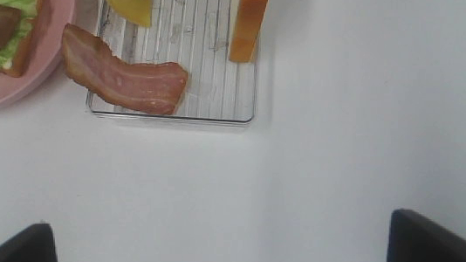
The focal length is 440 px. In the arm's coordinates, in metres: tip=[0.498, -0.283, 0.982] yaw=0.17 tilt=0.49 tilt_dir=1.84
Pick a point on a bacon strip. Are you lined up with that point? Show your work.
Bacon strip: pixel (151, 88)
Going straight down, the gripper lands at: (225, 205)
Gap right in the image ~ -0.064 m
Gap up in the image ~ 0.100 m
Image right, in the arm's axes = (cos(yaw), sin(yaw)) = (cos(0.17), sin(0.17)) = (0.986, 0.169)
Image up, in the arm's axes = (-sin(yaw), cos(yaw)) = (-0.169, 0.986)
Move = gap right * image right + gap up * image up = -0.064 * (0.986, 0.169) + 0.100 * (-0.169, 0.986) = (-0.080, 0.088) m
New position = tip + move = (0.498, -0.283) + (-0.080, 0.088) = (0.418, -0.195) m
Length of the move = sqrt((-0.080)**2 + 0.088**2) = 0.119 m
Lined up (within 0.02 m)? 0.119 >= 0.02, so no
